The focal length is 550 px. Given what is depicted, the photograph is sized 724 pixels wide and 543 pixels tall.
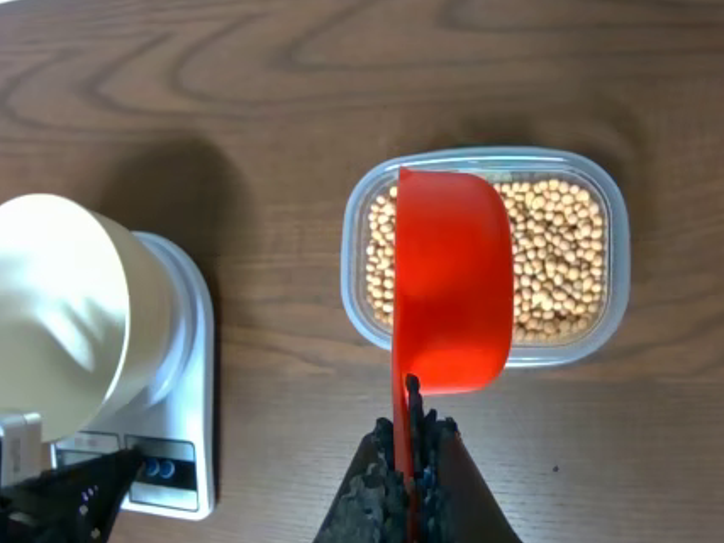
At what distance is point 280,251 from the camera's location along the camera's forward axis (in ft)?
1.417

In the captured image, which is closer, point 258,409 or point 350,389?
point 350,389

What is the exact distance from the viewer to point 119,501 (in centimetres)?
41.9

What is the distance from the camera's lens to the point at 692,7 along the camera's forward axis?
0.337 m

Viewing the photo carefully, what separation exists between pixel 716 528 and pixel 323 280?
0.986ft

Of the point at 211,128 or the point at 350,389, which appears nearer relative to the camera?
the point at 350,389

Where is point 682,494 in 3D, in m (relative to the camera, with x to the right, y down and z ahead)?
(0.196, 0.136, 0.322)

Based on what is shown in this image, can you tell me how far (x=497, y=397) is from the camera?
14.39 inches

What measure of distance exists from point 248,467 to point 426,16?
0.366 m

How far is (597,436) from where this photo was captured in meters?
0.342

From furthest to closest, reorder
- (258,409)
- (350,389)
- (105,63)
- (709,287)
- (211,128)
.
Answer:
(105,63) → (211,128) → (258,409) → (350,389) → (709,287)

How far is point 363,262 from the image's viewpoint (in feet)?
1.108

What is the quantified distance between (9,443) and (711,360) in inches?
16.77

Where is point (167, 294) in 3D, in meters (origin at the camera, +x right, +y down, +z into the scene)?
(-0.138, 0.016, 0.400)

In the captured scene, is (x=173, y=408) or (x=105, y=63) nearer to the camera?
(x=173, y=408)

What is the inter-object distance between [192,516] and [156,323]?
0.161 metres

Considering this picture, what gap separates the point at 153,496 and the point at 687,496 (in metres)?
0.384

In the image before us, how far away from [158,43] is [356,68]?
0.628ft

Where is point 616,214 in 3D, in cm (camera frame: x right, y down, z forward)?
(13.4, -3.0, 28.1)

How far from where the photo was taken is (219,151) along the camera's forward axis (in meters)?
0.458

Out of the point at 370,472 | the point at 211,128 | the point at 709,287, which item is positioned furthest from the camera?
the point at 211,128

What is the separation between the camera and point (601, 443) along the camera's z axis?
1.118 feet

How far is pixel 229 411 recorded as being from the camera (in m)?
0.439
